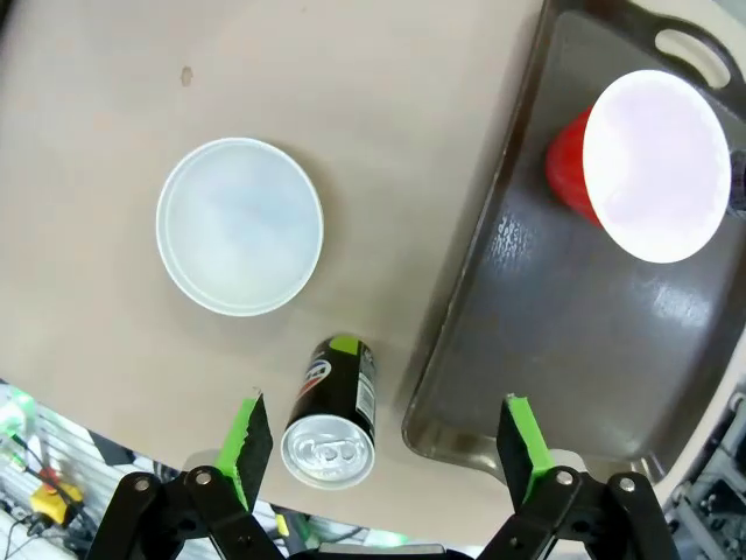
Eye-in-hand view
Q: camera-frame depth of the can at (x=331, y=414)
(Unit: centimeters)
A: about 21.3 cm
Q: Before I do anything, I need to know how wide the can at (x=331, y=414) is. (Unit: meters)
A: about 0.047 m
